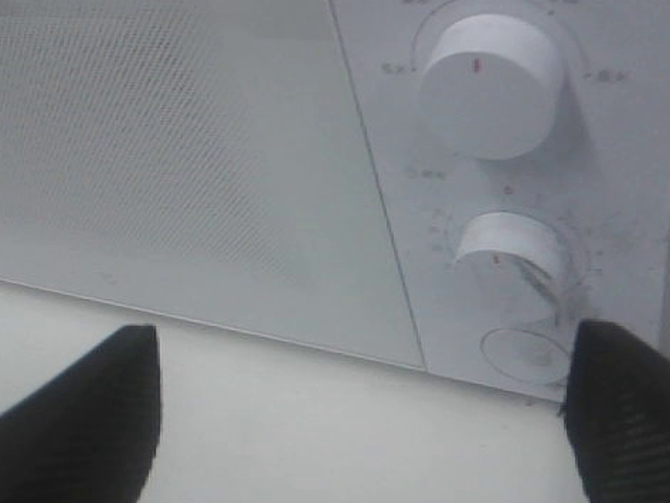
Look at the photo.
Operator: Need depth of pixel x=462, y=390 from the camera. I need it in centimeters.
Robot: 33.9 centimeters.
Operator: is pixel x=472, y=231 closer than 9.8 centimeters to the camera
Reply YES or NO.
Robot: NO.
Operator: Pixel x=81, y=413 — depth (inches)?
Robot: 3.6 inches.
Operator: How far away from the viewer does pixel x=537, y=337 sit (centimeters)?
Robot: 27.5 centimeters.
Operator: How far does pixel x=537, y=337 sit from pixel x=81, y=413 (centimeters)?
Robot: 21.4 centimeters.
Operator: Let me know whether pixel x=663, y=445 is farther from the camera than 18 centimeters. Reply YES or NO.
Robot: NO.
